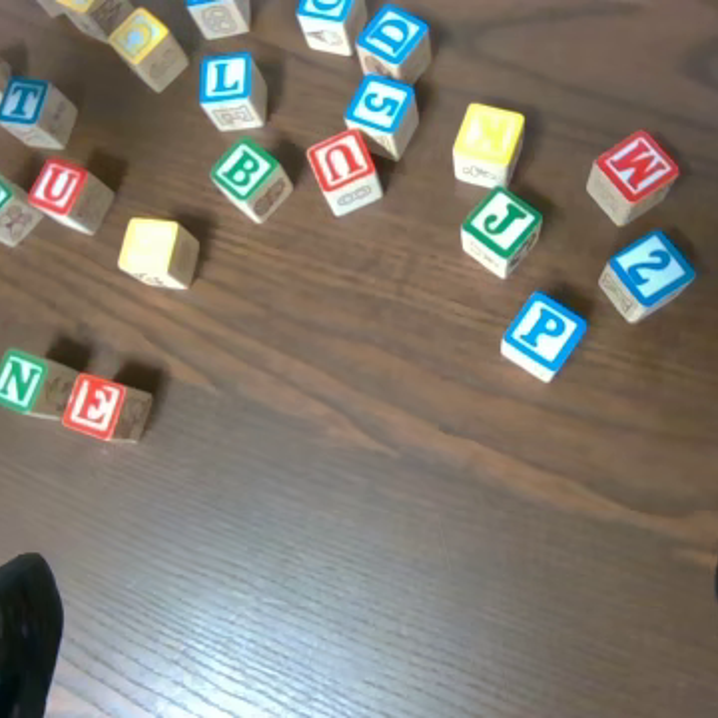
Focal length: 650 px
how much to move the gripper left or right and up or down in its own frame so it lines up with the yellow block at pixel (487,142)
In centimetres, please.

right 6.0 cm; up 3.3 cm

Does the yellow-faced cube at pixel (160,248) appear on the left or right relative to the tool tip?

left

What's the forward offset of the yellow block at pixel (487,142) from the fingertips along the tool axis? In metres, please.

0.278 m

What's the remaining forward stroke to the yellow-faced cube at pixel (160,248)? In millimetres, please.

273 mm

